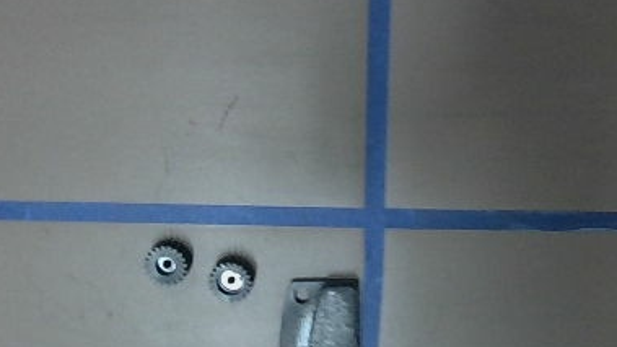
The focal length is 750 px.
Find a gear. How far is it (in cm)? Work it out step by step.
Pixel: (168, 259)
Edges: (145, 262), (191, 262)
Size in the image = 191 - 145 = 46 px
Actual size ~ 2.3 cm
Depth = focal length * actual size / size in the image = 750 * 2.3 / 46 = 37.5 cm
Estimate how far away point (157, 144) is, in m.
0.36
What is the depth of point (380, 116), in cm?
35.3
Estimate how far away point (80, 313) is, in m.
0.39
